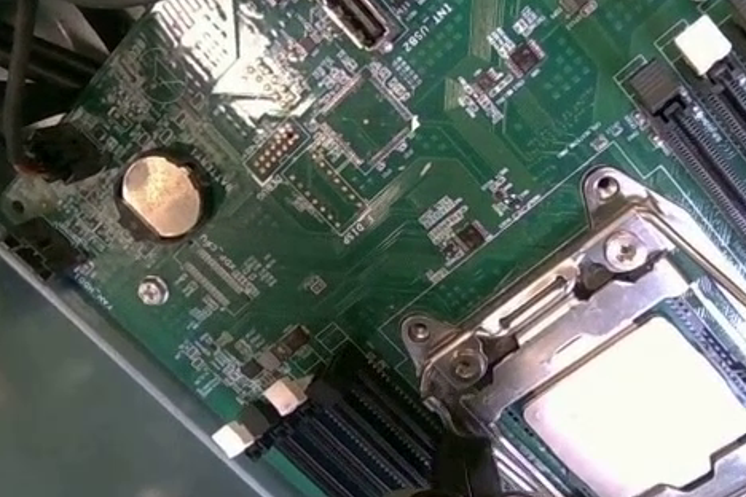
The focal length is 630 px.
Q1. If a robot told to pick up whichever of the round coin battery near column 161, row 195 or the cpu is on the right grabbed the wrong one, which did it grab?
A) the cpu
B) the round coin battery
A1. B

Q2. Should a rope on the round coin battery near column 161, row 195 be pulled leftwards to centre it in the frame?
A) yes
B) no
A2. B

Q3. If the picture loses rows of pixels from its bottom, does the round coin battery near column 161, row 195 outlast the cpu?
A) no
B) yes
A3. B

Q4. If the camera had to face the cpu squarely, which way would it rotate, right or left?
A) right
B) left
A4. A

